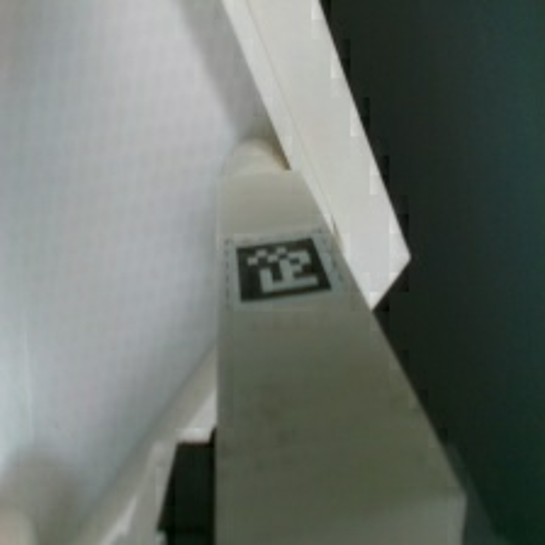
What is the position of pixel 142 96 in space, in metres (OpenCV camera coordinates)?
(-0.056, -0.041, 0.162)

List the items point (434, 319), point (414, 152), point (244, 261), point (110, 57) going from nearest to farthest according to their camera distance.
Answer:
1. point (244, 261)
2. point (110, 57)
3. point (414, 152)
4. point (434, 319)

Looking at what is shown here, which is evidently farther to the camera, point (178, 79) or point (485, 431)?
point (485, 431)

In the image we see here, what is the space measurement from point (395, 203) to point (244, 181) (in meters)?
0.079

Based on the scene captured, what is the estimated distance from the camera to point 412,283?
0.198m

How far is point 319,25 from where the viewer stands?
14.0 cm

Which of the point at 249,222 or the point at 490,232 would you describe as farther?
the point at 490,232

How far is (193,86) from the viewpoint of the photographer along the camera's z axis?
164 millimetres

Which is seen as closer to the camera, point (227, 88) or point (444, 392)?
point (227, 88)

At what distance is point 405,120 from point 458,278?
0.058m

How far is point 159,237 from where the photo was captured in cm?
17.5

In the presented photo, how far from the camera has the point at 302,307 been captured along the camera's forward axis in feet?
0.294

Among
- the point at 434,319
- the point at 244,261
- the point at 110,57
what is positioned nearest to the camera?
the point at 244,261

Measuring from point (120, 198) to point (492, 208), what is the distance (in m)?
0.179

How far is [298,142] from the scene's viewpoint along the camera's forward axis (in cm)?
14.8

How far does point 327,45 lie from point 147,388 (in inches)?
4.88

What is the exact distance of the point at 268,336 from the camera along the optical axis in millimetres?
84

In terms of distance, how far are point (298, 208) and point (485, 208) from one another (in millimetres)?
117

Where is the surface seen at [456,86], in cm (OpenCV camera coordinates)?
(8.4, -4.8, 18.0)

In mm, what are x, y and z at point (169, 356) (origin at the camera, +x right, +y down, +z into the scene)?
(-52, 24, 187)

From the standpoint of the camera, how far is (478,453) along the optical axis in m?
0.225

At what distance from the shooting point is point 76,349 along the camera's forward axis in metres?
0.181

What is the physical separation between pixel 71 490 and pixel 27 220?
0.081 metres
